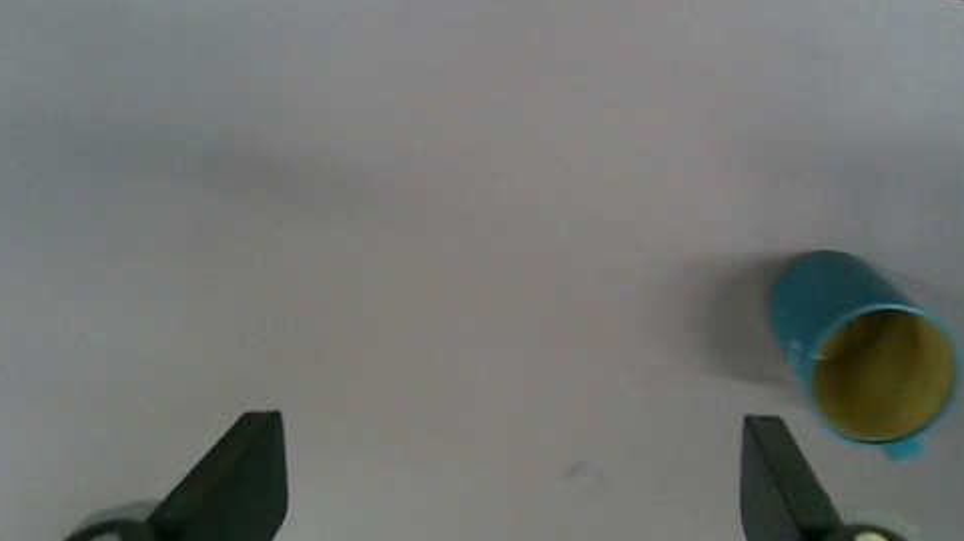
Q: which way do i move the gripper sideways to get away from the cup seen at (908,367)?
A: left
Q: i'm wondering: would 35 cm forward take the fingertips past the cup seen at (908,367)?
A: Yes
